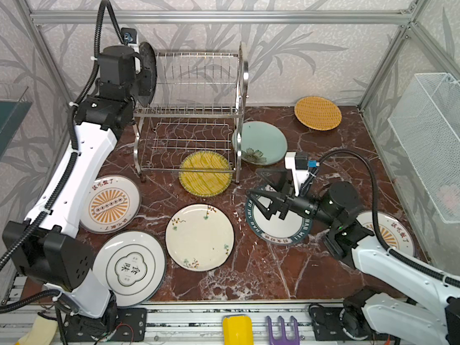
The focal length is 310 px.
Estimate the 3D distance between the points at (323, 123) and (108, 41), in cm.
84.7
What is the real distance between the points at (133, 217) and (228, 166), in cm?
34.7
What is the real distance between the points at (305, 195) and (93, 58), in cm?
52.1
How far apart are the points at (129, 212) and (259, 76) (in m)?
0.688
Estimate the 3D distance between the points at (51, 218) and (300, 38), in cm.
95.1
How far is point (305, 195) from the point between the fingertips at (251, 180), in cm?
12.7
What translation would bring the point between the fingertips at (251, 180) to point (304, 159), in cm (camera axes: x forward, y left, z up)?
-8.4, -9.9, 5.8
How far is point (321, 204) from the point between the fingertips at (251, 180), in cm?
16.5
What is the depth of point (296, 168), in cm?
66.1
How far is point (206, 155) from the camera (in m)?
1.072
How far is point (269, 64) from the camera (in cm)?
115.2
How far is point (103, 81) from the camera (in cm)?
56.0
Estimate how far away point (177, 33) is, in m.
1.041
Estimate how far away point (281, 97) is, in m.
1.275
